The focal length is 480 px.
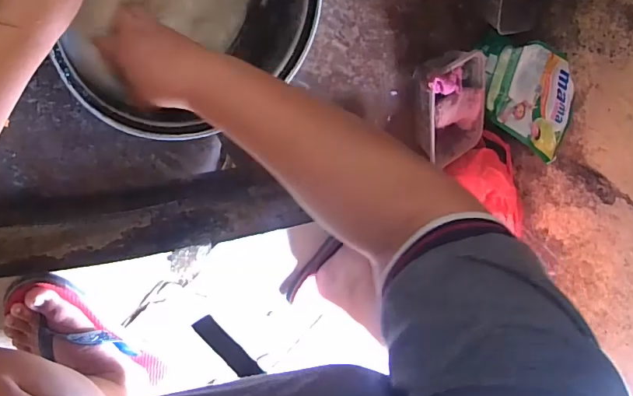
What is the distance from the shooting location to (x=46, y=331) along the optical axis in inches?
17.66

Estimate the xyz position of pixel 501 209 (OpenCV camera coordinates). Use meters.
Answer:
(0.338, 0.034, 0.818)

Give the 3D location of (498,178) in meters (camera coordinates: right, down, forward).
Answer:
(0.308, -0.019, 0.761)

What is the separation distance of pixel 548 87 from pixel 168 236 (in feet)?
1.95

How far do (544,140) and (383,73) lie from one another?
0.28 metres

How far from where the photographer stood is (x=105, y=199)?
1.728 ft

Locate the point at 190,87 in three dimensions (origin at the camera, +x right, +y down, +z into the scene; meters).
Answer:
(-0.092, -0.081, 0.338)

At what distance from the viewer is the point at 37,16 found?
0.778ft

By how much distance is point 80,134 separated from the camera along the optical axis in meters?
0.47

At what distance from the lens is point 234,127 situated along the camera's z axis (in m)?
0.34

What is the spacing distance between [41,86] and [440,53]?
0.57m

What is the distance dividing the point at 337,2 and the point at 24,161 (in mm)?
416

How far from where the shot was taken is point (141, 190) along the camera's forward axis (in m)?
0.55

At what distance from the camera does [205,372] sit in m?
0.66

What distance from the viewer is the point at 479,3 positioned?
68.5 cm

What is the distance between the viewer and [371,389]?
248mm
